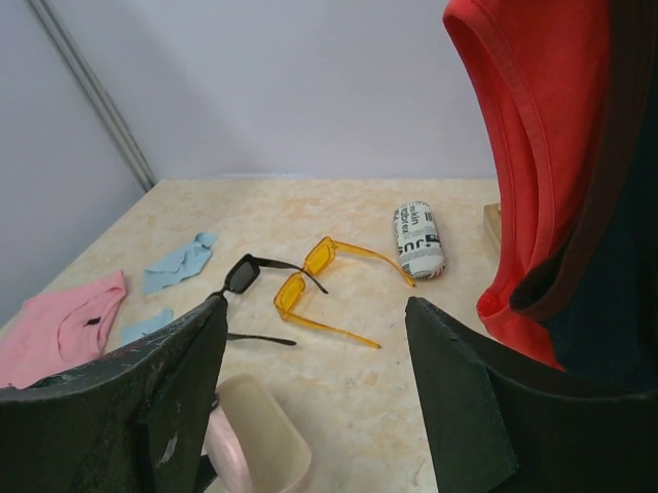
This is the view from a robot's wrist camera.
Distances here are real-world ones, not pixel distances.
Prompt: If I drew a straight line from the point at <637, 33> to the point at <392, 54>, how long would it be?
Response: approx. 50.8 cm

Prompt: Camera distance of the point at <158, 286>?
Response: approx. 69.2 cm

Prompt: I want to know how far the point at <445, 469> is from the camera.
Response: approx. 10.3 cm

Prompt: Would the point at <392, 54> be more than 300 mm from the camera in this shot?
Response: yes

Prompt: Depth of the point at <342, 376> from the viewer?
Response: approx. 48.4 cm

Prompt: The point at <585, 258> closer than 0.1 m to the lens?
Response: no

